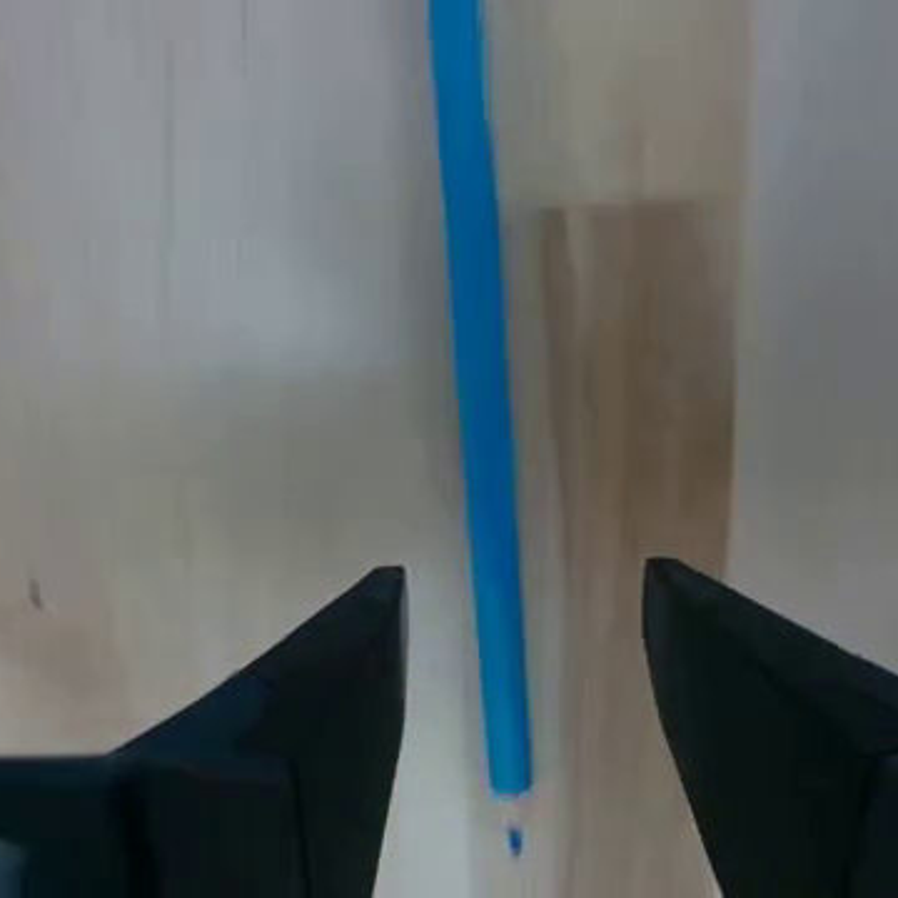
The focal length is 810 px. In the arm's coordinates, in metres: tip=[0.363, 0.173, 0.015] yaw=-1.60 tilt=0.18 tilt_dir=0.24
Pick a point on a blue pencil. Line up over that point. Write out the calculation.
Blue pencil: pixel (472, 397)
Spot straight below the gripper: (517, 558)
Offset right in the picture ≈ -0.008 m
Offset up in the picture ≈ 0.025 m
Picture right, in the arm's axes = (cos(yaw), sin(yaw)) = (cos(-1.60), sin(-1.60)) = (-0.029, -1.000)
Picture up, in the arm's axes = (-sin(yaw), cos(yaw)) = (1.000, -0.029)
Move = offset right · picture right + offset up · picture up = -0.008 · (-0.029, -1.000) + 0.025 · (1.000, -0.029) = (0.025, 0.007) m
Target = tip + move = (0.363, 0.173) + (0.025, 0.007) = (0.388, 0.180) m
Length of the move = √(0.025² + 0.007²) = 0.026 m
Already lined up (within 0.02 m)? 0.026 ≥ 0.02, so no
